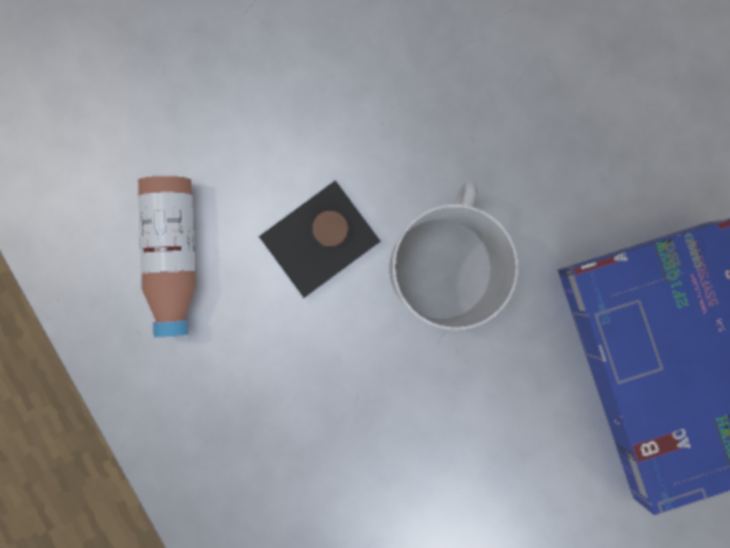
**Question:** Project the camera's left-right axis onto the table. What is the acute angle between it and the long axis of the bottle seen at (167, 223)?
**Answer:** Around 87°

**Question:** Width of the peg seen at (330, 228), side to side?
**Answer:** Around 32 mm

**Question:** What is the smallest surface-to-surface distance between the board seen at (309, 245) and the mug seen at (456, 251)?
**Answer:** Around 13 mm

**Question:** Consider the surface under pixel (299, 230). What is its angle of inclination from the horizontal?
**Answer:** Around 0°

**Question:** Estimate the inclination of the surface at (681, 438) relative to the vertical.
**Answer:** Around 90°

